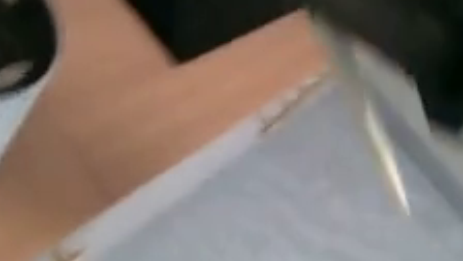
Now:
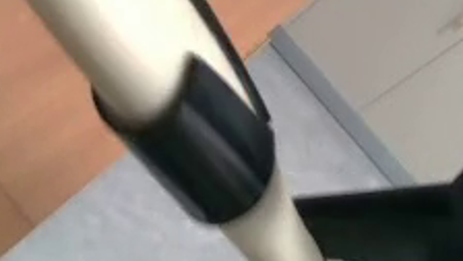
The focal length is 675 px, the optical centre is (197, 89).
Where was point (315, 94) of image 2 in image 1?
[396, 137]
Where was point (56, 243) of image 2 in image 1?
out of view
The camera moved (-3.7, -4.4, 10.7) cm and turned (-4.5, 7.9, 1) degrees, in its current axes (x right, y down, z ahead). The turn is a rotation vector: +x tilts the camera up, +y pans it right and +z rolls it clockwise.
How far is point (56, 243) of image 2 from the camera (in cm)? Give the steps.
In image 1: out of view, so can't triangulate
Depth ≈ 143.7 cm
